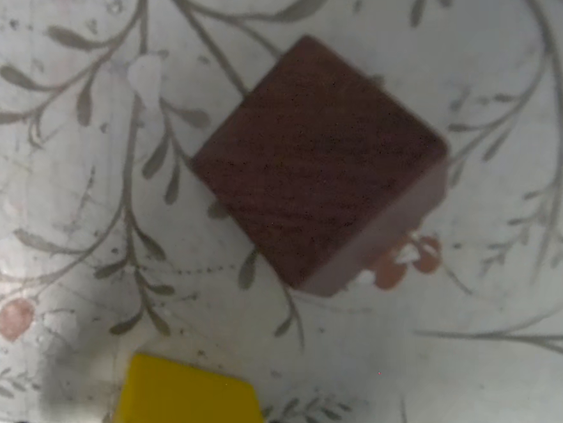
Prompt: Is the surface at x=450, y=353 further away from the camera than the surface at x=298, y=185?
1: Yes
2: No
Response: 1

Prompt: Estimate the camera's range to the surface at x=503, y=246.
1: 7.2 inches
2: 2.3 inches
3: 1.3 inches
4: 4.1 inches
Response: 4

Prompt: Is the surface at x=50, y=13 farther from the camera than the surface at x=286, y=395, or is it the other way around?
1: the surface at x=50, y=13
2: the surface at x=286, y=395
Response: 2

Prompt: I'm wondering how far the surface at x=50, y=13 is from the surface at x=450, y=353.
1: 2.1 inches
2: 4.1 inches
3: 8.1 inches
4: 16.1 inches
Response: 2

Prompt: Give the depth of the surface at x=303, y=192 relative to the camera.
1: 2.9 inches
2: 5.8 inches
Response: 1

